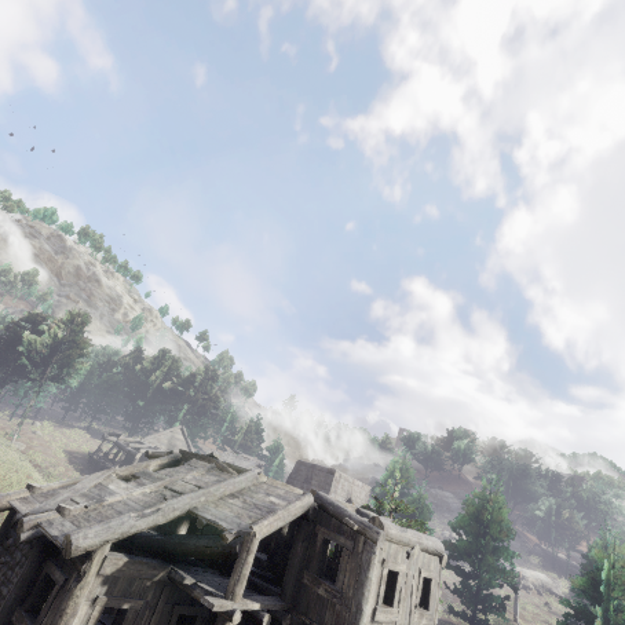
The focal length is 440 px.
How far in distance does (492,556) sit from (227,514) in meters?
24.0

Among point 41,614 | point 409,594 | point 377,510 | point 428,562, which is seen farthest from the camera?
point 377,510

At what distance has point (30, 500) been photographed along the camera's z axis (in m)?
13.0

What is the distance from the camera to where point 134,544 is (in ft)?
43.1

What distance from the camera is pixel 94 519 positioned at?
38.5 ft

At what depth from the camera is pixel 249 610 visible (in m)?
10.7

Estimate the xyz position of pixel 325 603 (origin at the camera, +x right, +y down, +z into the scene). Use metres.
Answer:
(0.33, 7.77, 11.57)

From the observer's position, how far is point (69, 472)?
40814mm

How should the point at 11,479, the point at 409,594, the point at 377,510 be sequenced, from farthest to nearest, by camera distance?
the point at 11,479 → the point at 377,510 → the point at 409,594

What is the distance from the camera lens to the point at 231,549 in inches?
436

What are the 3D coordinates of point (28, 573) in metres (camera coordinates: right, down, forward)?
(-7.46, 6.89, 11.25)

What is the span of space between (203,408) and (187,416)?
8.21 feet

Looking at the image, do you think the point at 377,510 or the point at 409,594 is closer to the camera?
the point at 409,594

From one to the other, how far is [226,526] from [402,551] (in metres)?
5.21

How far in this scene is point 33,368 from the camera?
43.7 meters

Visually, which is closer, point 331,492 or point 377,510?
point 377,510

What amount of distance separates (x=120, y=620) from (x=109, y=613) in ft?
18.4

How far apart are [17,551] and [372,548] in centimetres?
1004

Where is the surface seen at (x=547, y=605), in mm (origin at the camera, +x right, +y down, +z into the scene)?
(27754, 34954, 52513)

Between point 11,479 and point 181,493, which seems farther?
point 11,479

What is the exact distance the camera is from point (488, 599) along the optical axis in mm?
27498

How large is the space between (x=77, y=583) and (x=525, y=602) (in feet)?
184

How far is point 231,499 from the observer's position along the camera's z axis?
13.2 m
